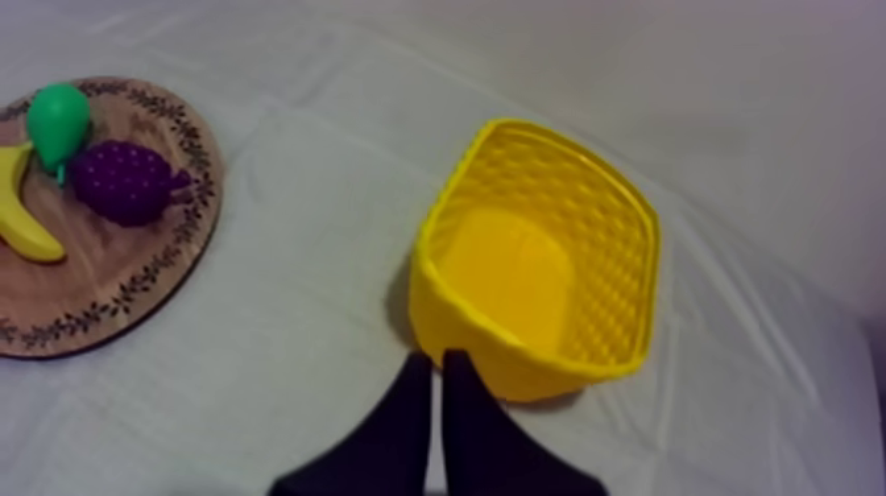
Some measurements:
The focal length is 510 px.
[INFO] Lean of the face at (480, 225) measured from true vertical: 85°
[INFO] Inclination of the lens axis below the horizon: 51°
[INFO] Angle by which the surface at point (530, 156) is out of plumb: 6°
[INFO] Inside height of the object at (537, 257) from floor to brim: 10 centimeters
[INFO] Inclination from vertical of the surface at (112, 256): 81°
